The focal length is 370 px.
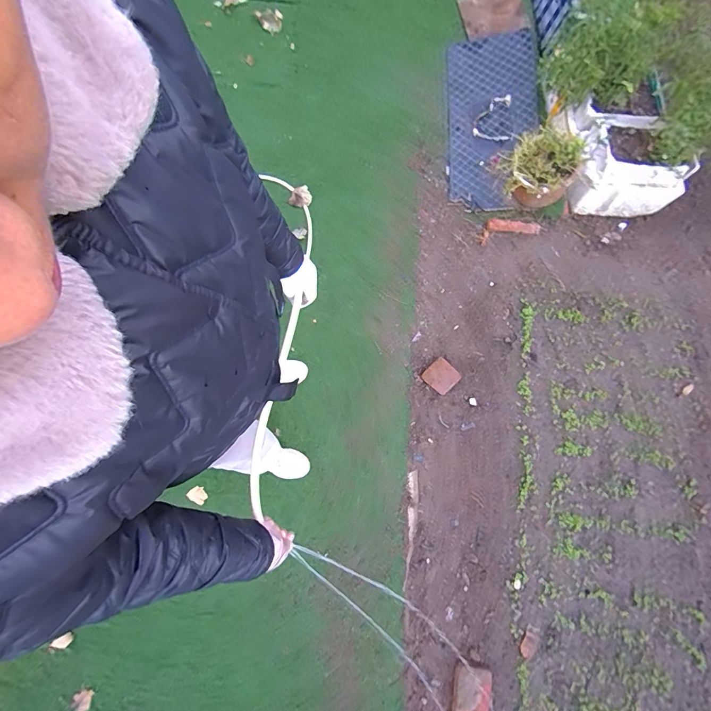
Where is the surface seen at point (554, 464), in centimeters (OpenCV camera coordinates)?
(75.5, 41.4, 139.7)

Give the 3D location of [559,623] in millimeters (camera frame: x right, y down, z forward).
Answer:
(719, 945, 1299)

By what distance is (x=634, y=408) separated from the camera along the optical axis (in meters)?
1.469

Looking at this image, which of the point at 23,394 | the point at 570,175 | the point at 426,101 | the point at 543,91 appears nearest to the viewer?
the point at 23,394

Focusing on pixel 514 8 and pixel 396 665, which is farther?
pixel 514 8

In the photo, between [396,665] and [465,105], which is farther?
[465,105]

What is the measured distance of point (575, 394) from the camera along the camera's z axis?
1.464 metres

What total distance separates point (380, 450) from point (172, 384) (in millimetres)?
1224

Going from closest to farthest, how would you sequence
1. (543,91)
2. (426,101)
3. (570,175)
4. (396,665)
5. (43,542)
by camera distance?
(43,542) → (396,665) → (570,175) → (543,91) → (426,101)

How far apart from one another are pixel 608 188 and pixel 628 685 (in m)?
1.833

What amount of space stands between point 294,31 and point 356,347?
1.601 metres

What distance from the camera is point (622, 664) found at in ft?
4.194

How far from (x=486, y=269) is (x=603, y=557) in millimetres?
1177

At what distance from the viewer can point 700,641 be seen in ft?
4.234

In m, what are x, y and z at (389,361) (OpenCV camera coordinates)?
(0.138, 0.023, 1.486)

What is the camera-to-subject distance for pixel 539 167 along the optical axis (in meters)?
1.424

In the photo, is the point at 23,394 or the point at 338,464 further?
the point at 338,464

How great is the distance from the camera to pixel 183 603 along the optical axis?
1262mm

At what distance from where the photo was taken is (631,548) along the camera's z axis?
53.52 inches

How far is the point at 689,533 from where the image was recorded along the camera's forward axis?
1.373m

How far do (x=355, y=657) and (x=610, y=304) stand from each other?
166.9cm

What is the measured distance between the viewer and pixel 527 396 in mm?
1437

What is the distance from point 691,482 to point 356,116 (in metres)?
2.100
